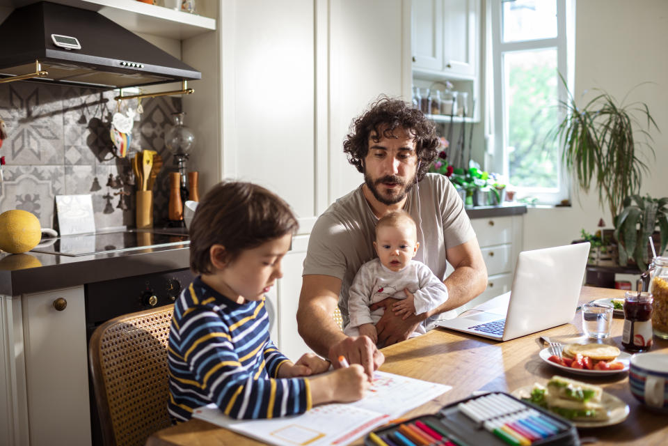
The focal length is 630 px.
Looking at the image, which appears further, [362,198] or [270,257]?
[362,198]

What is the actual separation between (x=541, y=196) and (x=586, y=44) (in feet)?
3.59

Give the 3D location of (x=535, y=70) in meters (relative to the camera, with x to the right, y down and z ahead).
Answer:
(1.48, -1.12, 4.58)

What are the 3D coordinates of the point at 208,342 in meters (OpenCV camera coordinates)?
(-0.21, 0.20, 1.04)

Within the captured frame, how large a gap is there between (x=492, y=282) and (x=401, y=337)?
2691 mm

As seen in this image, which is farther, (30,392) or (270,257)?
(30,392)

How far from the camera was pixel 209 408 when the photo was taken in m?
1.06

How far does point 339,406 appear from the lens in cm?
104

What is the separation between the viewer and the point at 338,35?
3285 mm

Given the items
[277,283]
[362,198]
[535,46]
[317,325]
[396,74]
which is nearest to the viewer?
[317,325]

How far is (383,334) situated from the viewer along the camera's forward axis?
178cm

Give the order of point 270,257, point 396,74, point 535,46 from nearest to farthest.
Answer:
point 270,257, point 396,74, point 535,46

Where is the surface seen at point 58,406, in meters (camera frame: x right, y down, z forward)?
(-0.85, 0.56, 1.92)

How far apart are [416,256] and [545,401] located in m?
1.01

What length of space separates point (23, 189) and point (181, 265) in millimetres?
796

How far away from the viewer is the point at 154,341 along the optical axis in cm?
136

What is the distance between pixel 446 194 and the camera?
2076 millimetres

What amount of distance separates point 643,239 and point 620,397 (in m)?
2.40

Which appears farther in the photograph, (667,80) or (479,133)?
(479,133)

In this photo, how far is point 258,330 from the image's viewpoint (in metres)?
1.24

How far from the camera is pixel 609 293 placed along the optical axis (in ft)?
6.70

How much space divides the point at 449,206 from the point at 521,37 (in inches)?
119

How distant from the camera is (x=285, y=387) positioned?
3.32 ft
